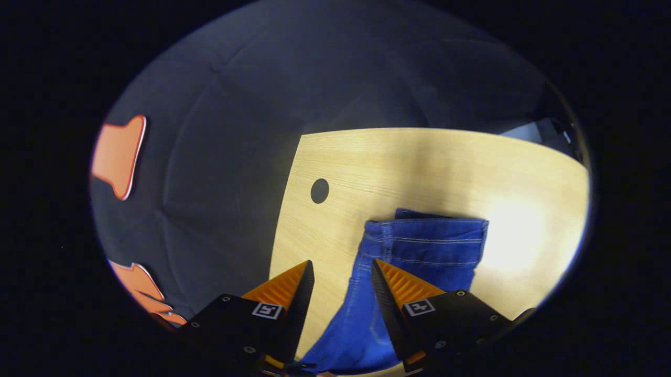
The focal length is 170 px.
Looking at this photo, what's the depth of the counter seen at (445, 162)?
18.6 cm.
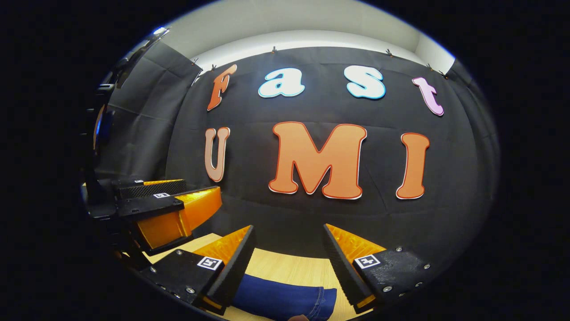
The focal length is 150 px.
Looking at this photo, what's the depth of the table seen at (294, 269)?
49.5 cm.
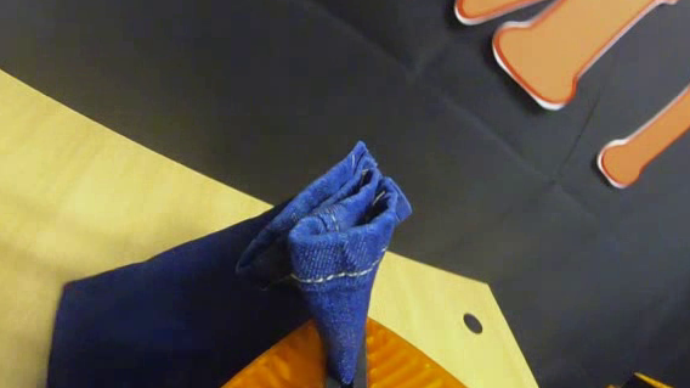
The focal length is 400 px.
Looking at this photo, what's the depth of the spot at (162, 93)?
45.3 cm.
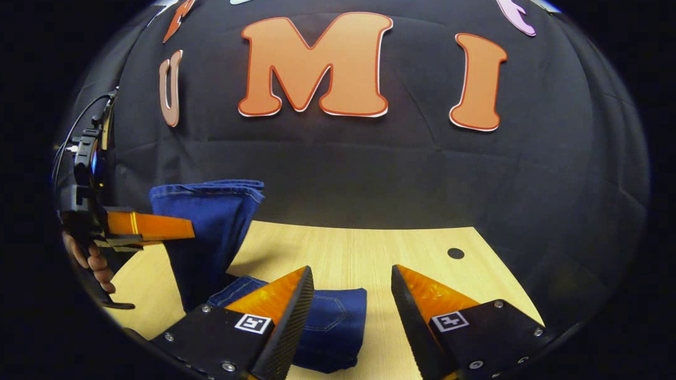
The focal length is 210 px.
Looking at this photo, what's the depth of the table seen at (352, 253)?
56.1 cm.
